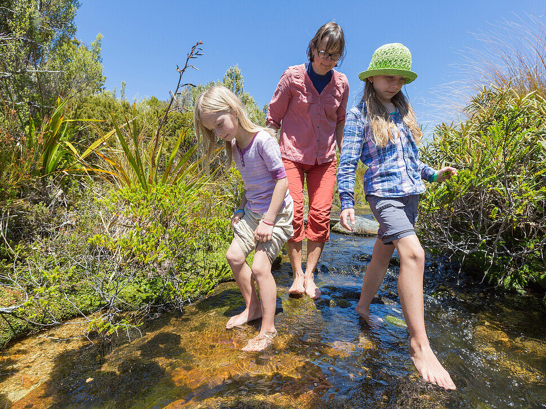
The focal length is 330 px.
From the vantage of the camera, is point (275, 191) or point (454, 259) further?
point (454, 259)

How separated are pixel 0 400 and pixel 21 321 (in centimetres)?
88

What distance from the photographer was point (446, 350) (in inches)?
92.2

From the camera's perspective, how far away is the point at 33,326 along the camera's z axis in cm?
261

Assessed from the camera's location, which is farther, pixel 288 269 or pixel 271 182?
pixel 288 269

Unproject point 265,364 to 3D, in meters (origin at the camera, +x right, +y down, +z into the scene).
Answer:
(-0.05, 1.04, 2.12)

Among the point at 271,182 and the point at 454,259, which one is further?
the point at 454,259

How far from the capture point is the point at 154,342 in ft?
8.03

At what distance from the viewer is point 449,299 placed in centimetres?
336

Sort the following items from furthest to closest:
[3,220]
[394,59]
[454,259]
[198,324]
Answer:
[454,259]
[3,220]
[198,324]
[394,59]

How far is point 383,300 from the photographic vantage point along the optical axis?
339 cm

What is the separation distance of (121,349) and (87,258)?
1259 millimetres

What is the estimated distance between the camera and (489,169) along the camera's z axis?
10.0ft

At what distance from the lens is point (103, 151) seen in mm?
6045

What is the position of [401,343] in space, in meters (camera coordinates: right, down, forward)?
(0.97, 1.05, 2.44)

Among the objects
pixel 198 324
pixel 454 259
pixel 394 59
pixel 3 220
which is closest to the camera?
pixel 394 59

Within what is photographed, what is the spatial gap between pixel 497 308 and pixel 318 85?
2.79 m

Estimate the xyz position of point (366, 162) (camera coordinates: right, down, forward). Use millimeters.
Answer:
(709, -321, 2463)

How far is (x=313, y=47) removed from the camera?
304 centimetres

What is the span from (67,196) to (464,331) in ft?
15.5

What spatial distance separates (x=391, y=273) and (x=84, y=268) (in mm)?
3565

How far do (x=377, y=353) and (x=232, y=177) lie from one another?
2610mm

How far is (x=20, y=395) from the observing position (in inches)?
74.5
